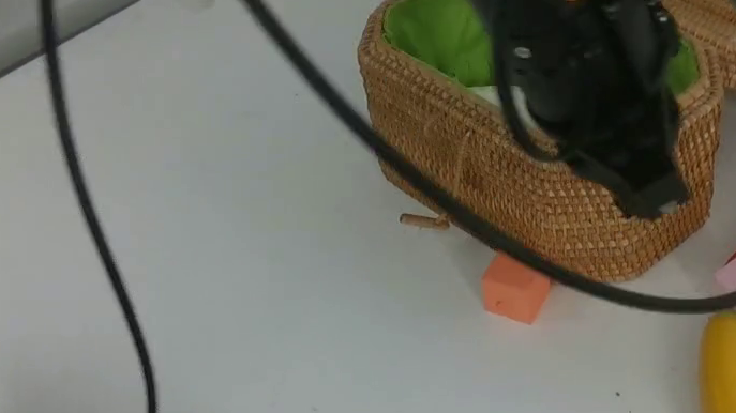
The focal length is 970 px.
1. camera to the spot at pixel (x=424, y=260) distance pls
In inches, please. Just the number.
28.8
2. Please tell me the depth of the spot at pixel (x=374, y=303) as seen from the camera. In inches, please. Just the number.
27.9
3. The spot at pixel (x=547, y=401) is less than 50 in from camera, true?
yes
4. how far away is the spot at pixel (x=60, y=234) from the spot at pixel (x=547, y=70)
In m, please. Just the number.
0.562
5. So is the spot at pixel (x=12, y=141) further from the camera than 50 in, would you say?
no
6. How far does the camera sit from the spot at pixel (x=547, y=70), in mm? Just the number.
386
